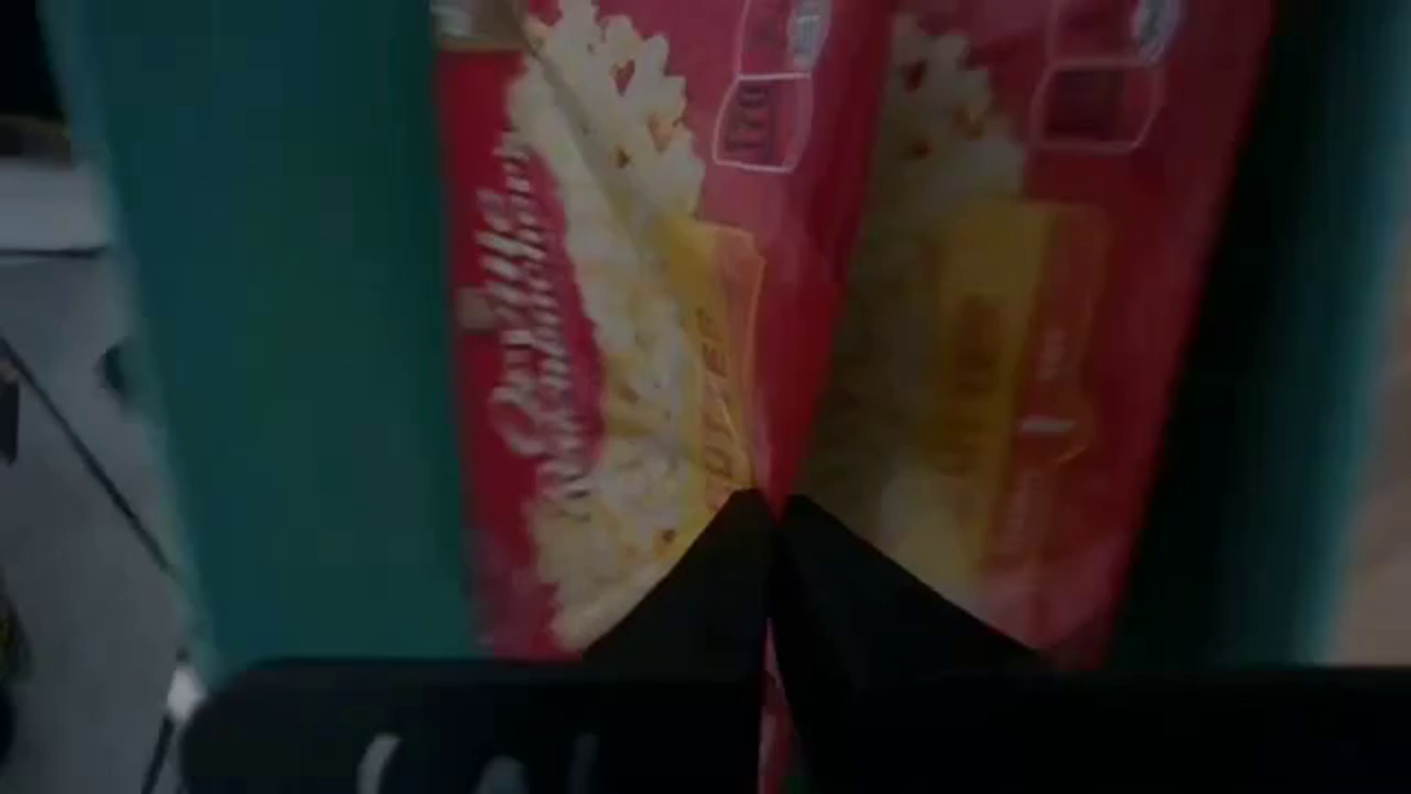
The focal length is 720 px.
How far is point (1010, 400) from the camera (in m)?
0.113
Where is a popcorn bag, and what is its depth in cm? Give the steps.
Location: (1065, 106)
Edge pixels: (858, 249), (1184, 336)
Size in pixels = sqrt((1184 - 858)**2 + (336 - 249)**2) = 337 px
Actual size ~ 5.0 cm
Distance from the camera = focal length * actual size / size in pixels = 720 * 5.0 / 337 = 10.7 cm
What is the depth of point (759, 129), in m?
0.115
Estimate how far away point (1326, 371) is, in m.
0.096
